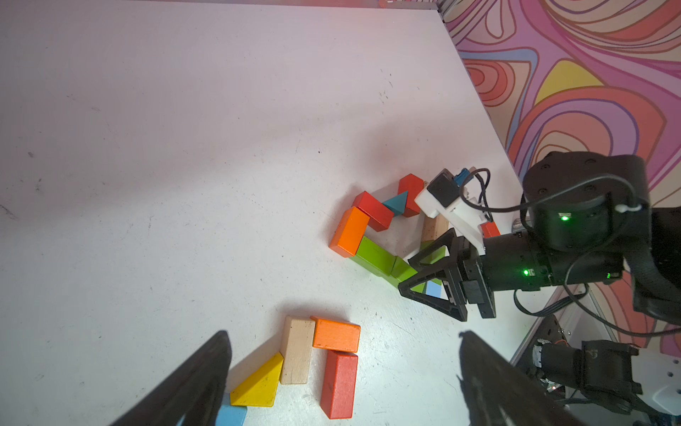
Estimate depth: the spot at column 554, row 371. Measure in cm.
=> around 42.5 cm
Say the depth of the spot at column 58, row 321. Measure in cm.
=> around 21.1 cm
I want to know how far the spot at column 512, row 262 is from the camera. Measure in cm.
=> around 25.5 cm
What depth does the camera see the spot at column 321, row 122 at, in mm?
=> around 381 mm
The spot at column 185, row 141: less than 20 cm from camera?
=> no
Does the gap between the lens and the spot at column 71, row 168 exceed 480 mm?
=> no
